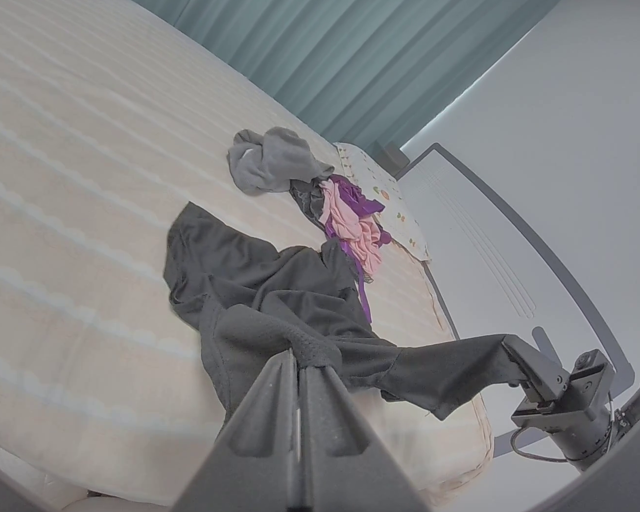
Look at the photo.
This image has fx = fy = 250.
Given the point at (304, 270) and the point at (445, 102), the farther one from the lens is the point at (445, 102).
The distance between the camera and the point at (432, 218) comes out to 1171 millimeters.
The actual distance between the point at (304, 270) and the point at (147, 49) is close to 822 millimeters.
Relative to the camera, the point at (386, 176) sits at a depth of 1363 millimeters.
